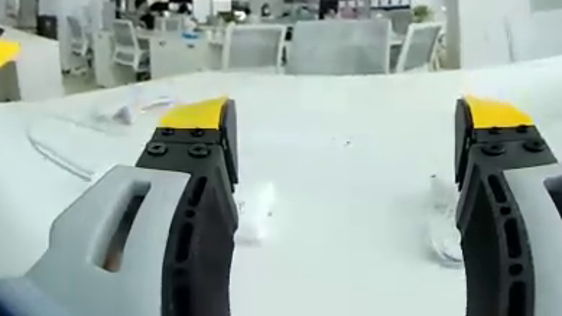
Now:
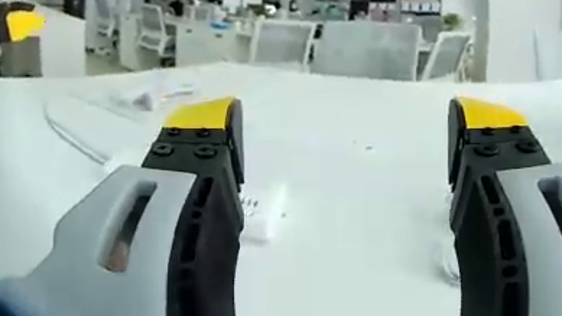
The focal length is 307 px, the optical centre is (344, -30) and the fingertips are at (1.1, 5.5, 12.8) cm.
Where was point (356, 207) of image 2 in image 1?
[343, 200]
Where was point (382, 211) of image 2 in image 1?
[369, 202]
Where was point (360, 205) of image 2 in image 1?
[347, 199]
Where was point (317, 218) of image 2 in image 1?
[305, 214]
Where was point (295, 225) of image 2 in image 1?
[285, 224]
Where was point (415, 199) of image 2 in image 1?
[401, 189]
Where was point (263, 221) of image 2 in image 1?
[251, 221]
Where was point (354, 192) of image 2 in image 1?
[340, 186]
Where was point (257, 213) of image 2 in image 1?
[243, 213]
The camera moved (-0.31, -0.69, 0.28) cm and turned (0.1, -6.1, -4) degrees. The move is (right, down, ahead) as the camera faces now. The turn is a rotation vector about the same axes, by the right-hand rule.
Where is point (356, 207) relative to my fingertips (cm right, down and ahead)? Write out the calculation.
Same point in image 1: (343, 200)
Lens distortion: too large to triangulate
Estimated depth ~ 26.3 cm
Right of the camera ~ 1.2 cm
Down from the camera ~ 26.2 cm
Offset = (right, down, depth) - fingertips = (1.2, 26.2, 26.3) - (1.1, 5.5, 12.8) = (0.1, 20.7, 13.5) cm
Between the fingers? no
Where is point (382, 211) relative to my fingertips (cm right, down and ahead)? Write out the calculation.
Same point in image 1: (369, 202)
Lens distortion: too large to triangulate
Estimated depth ~ 25.3 cm
Right of the camera ~ 4.0 cm
Down from the camera ~ 26.1 cm
Offset = (right, down, depth) - fingertips = (4.0, 26.1, 25.3) - (1.1, 5.5, 12.8) = (2.9, 20.6, 12.5) cm
Between the fingers? no
